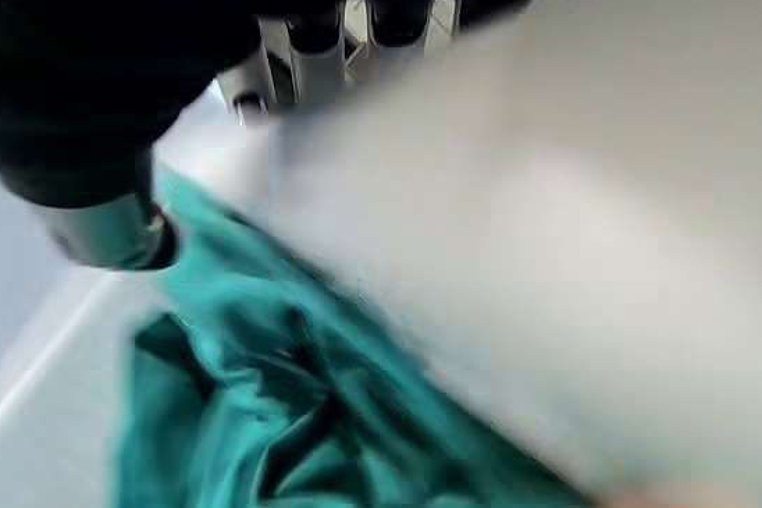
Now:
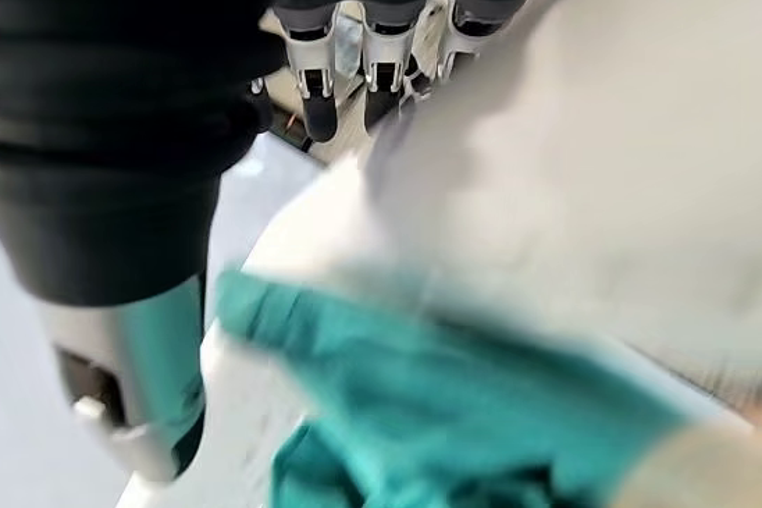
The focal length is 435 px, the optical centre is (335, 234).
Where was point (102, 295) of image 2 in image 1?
on the gripper
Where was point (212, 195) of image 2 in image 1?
on the gripper
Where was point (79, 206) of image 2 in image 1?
on the gripper
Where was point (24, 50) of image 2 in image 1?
on the gripper
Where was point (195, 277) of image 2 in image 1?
on the gripper
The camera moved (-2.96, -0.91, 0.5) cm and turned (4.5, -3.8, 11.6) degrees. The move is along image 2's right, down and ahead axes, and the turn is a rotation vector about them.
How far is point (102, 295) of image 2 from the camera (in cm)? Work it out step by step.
Match in image 1: it moves with the camera, so can't triangulate
Depth by eye ≈ 6.0 cm
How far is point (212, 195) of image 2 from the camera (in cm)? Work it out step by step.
Match in image 1: it moves with the camera, so can't triangulate
Depth by eye ≈ 6.4 cm
